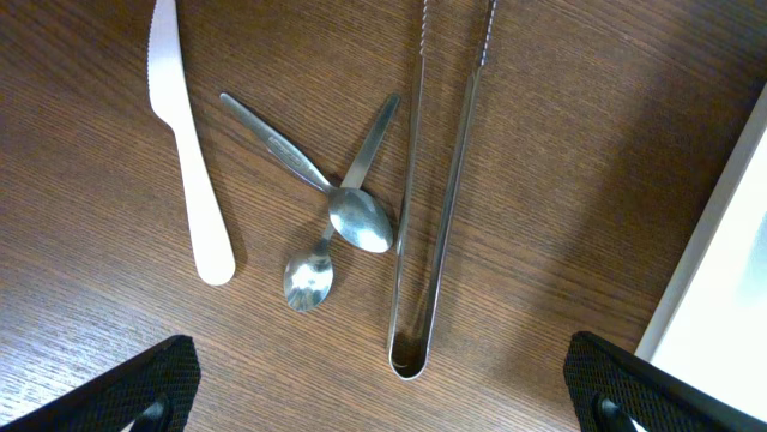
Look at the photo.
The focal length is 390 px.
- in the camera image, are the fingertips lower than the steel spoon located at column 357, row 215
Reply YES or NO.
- YES.
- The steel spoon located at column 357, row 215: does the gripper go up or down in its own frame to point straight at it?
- Move the gripper down.
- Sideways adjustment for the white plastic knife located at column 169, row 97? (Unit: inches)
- I'd say 4.9 inches left.
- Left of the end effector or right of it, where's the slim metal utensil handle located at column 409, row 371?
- Right.
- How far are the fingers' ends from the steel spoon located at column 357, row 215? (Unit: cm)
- 13.0 centimetres.
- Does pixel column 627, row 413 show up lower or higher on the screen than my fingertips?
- In the 2D image, pixel column 627, row 413 appears lower than the fingertips.
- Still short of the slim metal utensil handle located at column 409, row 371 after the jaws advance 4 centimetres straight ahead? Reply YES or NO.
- YES.
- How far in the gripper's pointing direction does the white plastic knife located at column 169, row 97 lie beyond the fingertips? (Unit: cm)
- Around 16.3 centimetres forward.
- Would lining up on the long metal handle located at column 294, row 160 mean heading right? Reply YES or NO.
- NO.
